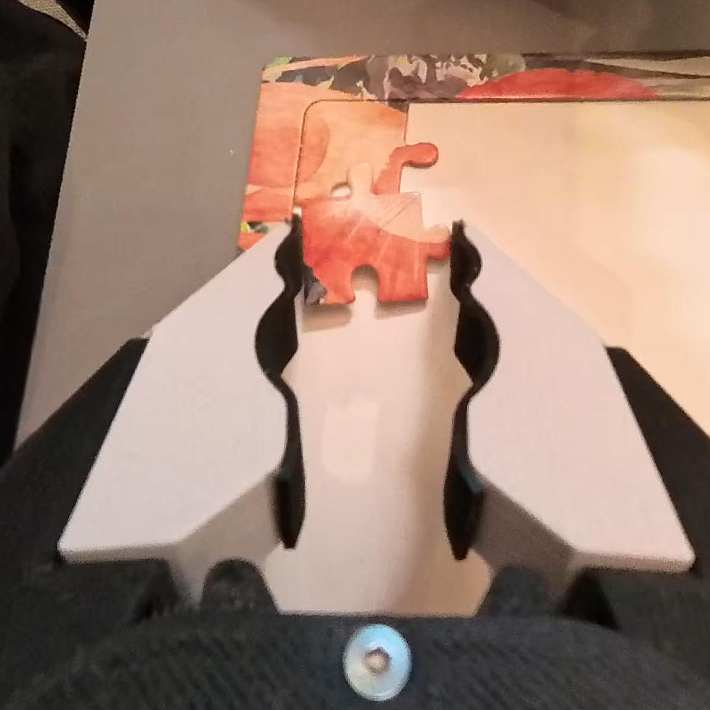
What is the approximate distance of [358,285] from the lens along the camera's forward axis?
0.160 metres

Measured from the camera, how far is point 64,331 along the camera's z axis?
182 mm

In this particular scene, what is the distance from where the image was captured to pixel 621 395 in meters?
0.082

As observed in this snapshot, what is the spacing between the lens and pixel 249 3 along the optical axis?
177 millimetres

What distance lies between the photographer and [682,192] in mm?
141

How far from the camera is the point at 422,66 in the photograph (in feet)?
0.528

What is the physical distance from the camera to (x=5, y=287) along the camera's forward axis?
174 mm

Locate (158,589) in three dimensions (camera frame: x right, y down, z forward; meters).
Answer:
(-0.021, 0.024, 0.066)

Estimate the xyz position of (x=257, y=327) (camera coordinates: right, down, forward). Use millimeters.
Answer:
(-16, -6, 96)

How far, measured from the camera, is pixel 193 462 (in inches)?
2.99

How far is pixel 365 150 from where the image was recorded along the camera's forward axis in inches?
6.42

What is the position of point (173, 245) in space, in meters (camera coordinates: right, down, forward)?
(-0.057, -0.037, 0.175)
